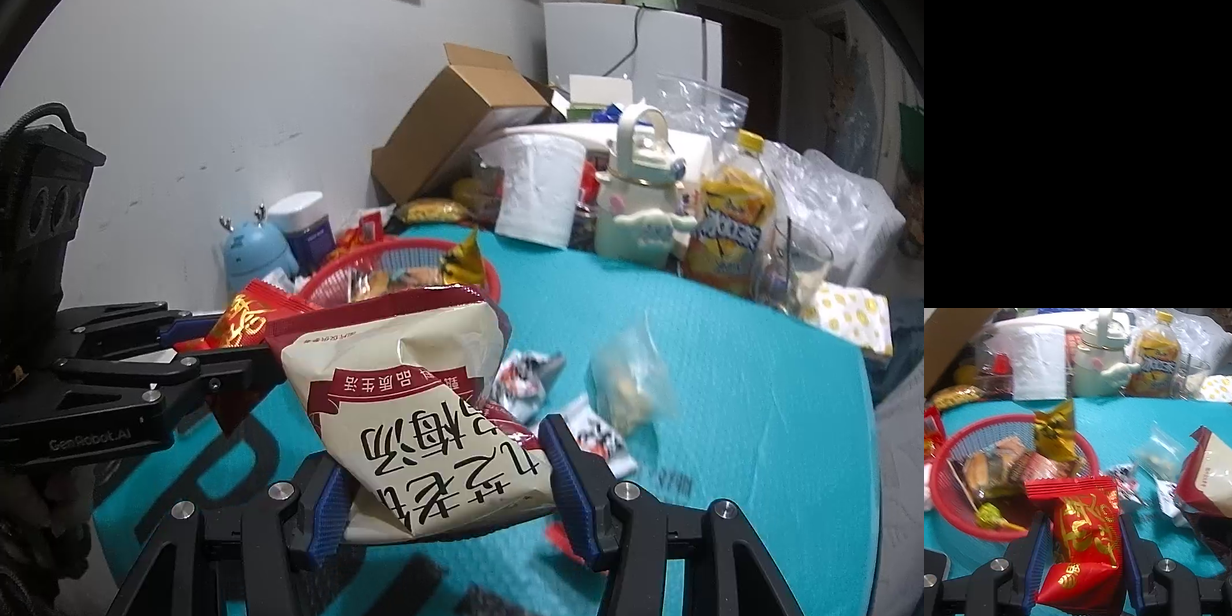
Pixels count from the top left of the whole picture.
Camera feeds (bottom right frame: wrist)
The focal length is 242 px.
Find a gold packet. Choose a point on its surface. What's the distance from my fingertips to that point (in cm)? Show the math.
Where the fingertips would meet: pixel (1080, 520), depth ≈ 13.1 cm
Gold packet: pixel (1056, 435), depth ≈ 25.1 cm
Forward = object depth - fingertip depth = 25.1 - 13.1 = 12.0 cm
Right of the fingertips ≈ -2.5 cm
Down from the fingertips ≈ -5.8 cm
Distance = √(forward² + right² + down²) = √(12.0² + (-2.5)² + (-5.8)²) = 13.6 cm
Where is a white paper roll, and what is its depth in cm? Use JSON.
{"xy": [1038, 364], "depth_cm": 36.7}
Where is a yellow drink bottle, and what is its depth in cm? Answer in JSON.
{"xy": [1154, 361], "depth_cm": 42.7}
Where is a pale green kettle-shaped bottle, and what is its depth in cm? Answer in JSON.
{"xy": [1101, 364], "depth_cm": 39.4}
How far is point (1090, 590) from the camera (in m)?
0.084
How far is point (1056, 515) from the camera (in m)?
0.104
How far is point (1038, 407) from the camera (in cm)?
39.0
